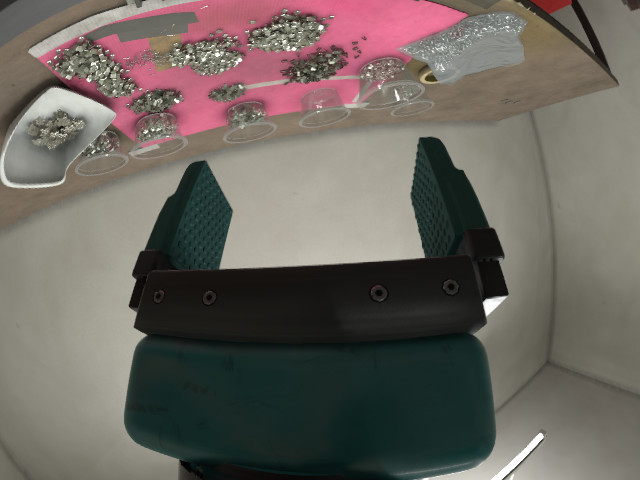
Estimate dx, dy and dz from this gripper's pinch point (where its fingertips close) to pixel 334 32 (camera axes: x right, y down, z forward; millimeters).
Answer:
(25, -277, 204)

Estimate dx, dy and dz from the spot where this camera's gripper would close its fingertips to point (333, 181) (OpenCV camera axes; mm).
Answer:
(50, -175, 834)

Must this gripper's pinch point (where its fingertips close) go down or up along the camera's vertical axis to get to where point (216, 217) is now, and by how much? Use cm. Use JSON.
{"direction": "down", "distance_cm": 1.9}

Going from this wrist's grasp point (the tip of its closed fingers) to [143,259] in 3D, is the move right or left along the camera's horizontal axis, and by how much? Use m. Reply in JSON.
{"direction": "left", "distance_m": 0.060}

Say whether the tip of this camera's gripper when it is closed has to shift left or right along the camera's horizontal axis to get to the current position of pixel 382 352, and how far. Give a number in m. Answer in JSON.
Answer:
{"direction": "right", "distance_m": 0.016}

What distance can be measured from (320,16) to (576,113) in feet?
5.861

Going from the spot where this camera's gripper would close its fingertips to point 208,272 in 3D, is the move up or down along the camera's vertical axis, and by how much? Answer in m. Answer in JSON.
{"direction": "down", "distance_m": 0.039}

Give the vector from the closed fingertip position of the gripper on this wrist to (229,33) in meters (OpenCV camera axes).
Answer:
(-0.114, -0.237, 0.149)

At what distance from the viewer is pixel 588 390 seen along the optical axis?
1.087m

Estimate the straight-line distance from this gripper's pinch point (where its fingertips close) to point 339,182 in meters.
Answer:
0.861

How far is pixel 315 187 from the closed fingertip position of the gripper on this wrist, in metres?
0.829

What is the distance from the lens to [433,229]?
9.8 centimetres

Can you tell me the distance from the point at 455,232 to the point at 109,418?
4.287 feet

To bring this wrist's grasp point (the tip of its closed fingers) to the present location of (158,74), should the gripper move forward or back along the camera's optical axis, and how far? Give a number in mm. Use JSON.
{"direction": "forward", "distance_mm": 181}

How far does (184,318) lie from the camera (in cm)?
6.6

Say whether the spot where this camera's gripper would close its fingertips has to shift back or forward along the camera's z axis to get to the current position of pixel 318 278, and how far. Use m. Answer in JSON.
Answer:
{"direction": "back", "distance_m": 0.060}

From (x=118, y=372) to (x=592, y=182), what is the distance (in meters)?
2.549

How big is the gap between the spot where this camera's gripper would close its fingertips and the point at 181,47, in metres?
0.310

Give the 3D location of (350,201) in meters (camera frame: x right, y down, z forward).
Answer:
(0.109, -0.138, 0.984)

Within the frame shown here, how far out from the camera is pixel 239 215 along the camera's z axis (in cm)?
87.0
